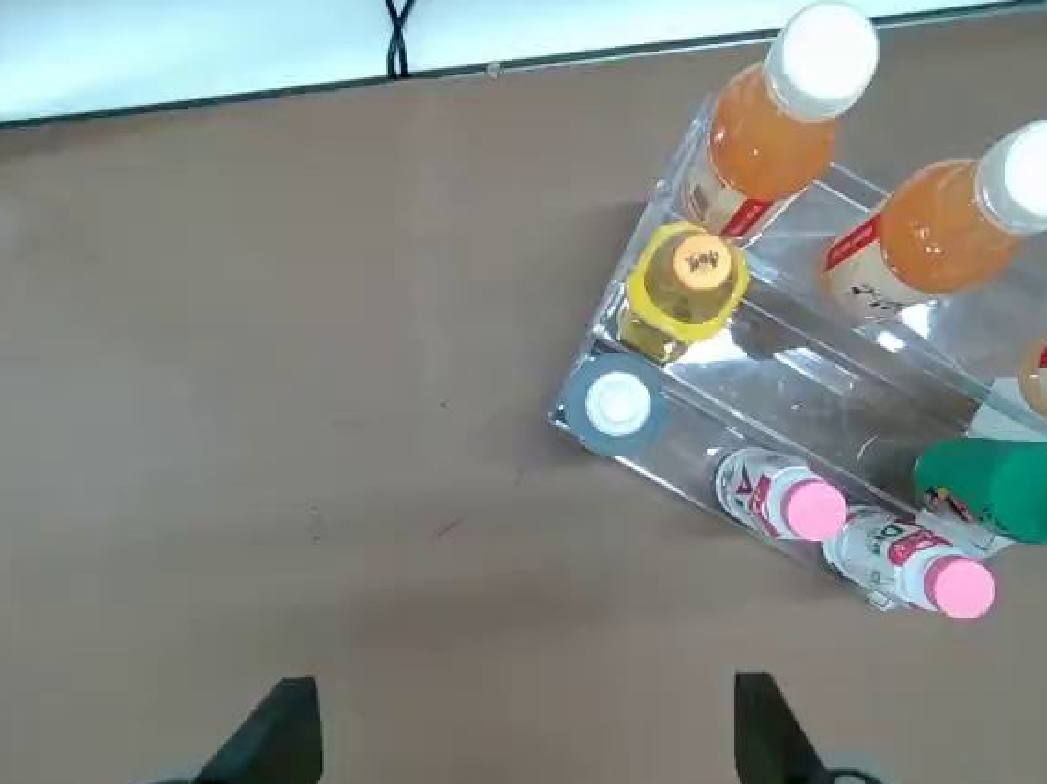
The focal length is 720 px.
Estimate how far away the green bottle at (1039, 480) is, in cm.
43.9
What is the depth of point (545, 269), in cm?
65.2
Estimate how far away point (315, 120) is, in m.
0.656
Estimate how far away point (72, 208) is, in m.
0.663
